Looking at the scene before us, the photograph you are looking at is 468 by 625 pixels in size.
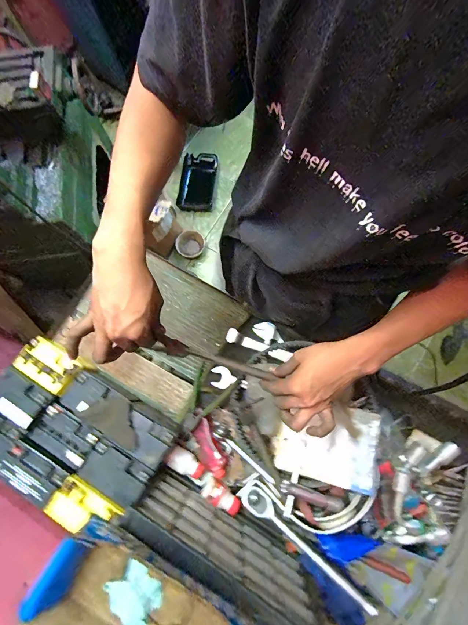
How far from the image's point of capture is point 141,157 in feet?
1.157

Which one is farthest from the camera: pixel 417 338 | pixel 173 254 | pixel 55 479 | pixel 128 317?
pixel 173 254

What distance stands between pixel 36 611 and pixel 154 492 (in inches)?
7.35

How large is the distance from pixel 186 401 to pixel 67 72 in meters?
1.048

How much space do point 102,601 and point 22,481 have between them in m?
0.232

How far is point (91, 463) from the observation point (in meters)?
0.502

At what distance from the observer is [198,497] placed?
53.0 cm

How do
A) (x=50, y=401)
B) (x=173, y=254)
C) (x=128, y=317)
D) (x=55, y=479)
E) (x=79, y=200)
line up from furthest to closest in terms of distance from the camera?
(x=173, y=254) > (x=79, y=200) > (x=50, y=401) > (x=55, y=479) > (x=128, y=317)

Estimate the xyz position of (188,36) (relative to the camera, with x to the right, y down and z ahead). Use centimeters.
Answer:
(-4.1, -25.3, 26.9)

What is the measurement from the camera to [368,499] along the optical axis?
0.483 metres

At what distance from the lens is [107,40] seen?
4.213 ft

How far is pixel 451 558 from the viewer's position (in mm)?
496

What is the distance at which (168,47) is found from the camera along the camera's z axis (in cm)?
29.1

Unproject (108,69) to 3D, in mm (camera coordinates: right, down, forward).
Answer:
(-587, -1135, 1379)

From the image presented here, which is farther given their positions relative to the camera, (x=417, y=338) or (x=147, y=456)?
(x=147, y=456)

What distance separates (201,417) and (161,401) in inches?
4.32

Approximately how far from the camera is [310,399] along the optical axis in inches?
15.60

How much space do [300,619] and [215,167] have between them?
5.434ft

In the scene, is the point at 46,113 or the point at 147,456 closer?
the point at 147,456

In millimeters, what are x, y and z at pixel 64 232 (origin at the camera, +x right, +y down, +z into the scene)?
(-599, -283, 1039)

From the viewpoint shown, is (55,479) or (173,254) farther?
(173,254)

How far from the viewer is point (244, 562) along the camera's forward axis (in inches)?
16.99

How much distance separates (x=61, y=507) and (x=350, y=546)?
464 mm
